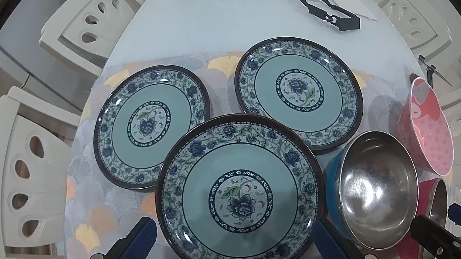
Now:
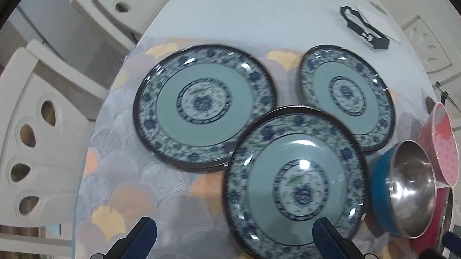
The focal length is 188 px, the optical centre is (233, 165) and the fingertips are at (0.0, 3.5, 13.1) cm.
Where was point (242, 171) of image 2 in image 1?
[175, 189]
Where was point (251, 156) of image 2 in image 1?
[183, 174]
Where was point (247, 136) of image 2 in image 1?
[176, 156]
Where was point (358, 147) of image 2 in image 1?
[305, 148]
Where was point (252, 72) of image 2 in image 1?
[190, 87]
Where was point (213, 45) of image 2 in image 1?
[154, 67]
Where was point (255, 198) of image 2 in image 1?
[190, 212]
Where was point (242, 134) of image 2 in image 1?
[171, 154]
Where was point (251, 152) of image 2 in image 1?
[182, 169]
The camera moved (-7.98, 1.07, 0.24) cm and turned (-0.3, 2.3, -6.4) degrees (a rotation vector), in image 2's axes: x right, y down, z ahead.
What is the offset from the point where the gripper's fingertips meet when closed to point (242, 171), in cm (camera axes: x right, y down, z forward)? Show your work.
In image 1: (175, 189)
Lens distortion: small
Without the rotation = (175, 189) rotated by (0.3, -2.3, 6.4) degrees = (164, 181)
Shift in x = 164 - 242 = -78 px
Pixels from centre = 164 - 233 = -69 px
Depth = (focal length × move right - pixels from centre × move ahead) / shift = (188 × (-7.98) - (-69) × 0.24) / (-78) = (-1500.24 - (-16.56)) / (-78) = -1483.68 / (-78) = 19.0 cm
Right of the camera = (x - centre x) × depth / focal length = (242 - 233) × 19.0 / 188 = 0.9 cm
Down from the camera = (y - centre y) × depth / focal length = (171 - 165) × 19.0 / 188 = 0.6 cm
From the fingertips = (right, down, depth) - fingertips = (0.9, 0.6, 19.0) - (0.0, 3.5, 13.1) = (0.9, -2.9, 5.9) cm
Between the fingers? no
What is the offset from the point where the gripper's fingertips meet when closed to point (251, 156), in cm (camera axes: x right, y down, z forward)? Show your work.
In image 1: (183, 174)
Lens distortion: small
Without the rotation = (183, 174) rotated by (0.3, -2.3, 6.4) degrees = (174, 167)
Shift in x = 174 - 251 = -77 px
Pixels from centre = 174 - 233 = -59 px
Depth = (focal length × move right - pixels from centre × move ahead) / shift = (188 × (-7.98) - (-59) × 0.24) / (-77) = (-1500.24 - (-14.16)) / (-77) = -1486.08 / (-77) = 19.3 cm
Right of the camera = (x - centre x) × depth / focal length = (251 - 233) × 19.3 / 188 = 1.8 cm
Down from the camera = (y - centre y) × depth / focal length = (156 - 165) × 19.3 / 188 = -0.9 cm
From the fingertips = (right, down, depth) - fingertips = (1.8, -0.9, 19.3) - (0.0, 3.5, 13.1) = (1.8, -4.4, 6.2) cm
Between the fingers? no
